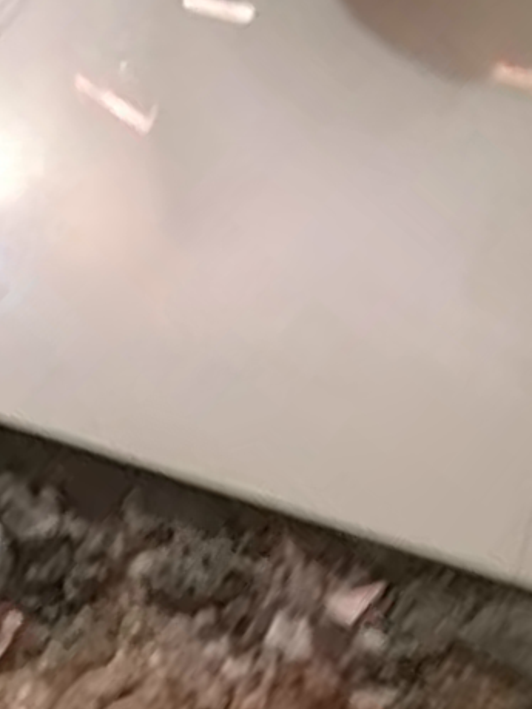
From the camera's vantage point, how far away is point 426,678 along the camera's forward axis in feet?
2.188

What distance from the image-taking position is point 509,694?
0.655 metres

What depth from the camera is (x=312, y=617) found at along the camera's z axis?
69.5cm

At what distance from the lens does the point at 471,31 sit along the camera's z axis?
52.00 inches

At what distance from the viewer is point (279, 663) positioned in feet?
2.242

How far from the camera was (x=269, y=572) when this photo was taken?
2.358 ft

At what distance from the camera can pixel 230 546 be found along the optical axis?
2.401 feet

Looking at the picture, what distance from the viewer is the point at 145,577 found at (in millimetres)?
729
